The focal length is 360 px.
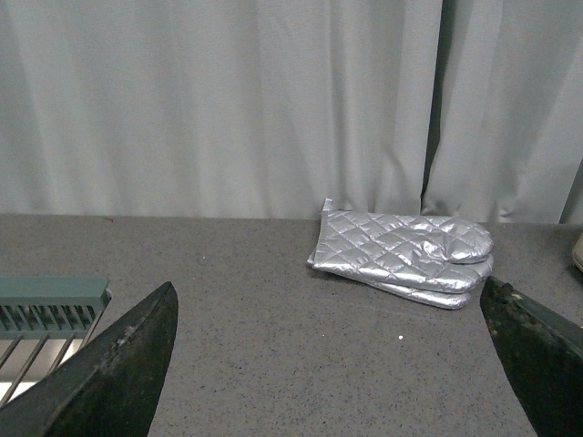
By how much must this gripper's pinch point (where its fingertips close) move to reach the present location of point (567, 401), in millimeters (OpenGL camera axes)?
(45, -17, 30)

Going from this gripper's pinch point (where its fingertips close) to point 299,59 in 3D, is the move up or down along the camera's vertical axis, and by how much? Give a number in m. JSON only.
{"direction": "up", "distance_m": 0.249}

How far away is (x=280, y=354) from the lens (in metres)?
0.408

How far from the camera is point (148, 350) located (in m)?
0.080

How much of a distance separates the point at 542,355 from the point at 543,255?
60.5cm

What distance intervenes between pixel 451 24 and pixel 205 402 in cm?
55.8

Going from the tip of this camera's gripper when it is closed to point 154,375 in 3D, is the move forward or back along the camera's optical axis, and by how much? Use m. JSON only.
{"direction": "back", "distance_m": 0.018}

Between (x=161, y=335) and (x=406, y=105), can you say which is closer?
(x=161, y=335)

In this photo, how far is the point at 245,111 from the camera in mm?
551

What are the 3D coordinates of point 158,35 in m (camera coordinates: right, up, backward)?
(-0.183, 0.261, -0.498)

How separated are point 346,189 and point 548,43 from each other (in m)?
0.348

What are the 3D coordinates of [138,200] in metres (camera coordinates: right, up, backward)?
(-0.269, 0.041, -0.640)

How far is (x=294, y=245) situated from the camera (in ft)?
1.907

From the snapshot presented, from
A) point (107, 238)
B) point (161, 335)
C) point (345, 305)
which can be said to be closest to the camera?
point (161, 335)

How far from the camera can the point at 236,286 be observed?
19.68 inches

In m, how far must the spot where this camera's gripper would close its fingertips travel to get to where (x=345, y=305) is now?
0.388

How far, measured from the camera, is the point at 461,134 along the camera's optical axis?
1.808 ft

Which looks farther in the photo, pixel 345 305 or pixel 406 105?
pixel 406 105

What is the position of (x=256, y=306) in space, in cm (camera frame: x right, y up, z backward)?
(-4.5, -10.7, -46.9)

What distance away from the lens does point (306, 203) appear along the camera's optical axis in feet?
2.079

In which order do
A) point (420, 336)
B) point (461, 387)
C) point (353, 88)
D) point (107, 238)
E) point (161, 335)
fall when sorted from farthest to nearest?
1. point (107, 238)
2. point (353, 88)
3. point (420, 336)
4. point (461, 387)
5. point (161, 335)

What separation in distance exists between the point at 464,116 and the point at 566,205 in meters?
0.284

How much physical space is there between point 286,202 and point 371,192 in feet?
0.483

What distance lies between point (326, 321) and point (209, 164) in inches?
12.60

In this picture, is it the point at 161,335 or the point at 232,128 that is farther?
the point at 232,128

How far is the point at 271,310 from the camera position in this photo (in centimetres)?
46.4

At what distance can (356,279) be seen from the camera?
497 millimetres
